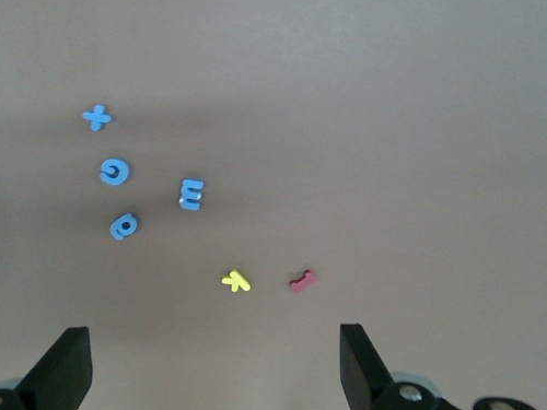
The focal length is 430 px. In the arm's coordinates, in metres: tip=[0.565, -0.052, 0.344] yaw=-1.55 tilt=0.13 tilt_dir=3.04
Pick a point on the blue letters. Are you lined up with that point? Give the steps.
Blue letters: at (115, 172)
Spot straight below the gripper: (235, 159)
Offset right in the image: about -0.141 m
Offset up in the image: about -0.013 m
Image right, in the arm's axes = (cos(yaw), sin(yaw)) = (cos(-1.55), sin(-1.55)) = (0.021, -1.000)
Image up, in the arm's axes = (-sin(yaw), cos(yaw)) = (1.000, 0.021)
Move = offset right * image right + offset up * image up = -0.141 * (0.021, -1.000) + (-0.013) * (1.000, 0.021) = (-0.016, 0.141) m
New position = tip + move = (0.565, -0.052) + (-0.016, 0.141) = (0.549, 0.089) m
Length of the move = sqrt((-0.016)^2 + 0.141^2) = 0.142 m
Lined up (within 0.02 m)? 0.142 >= 0.02, so no
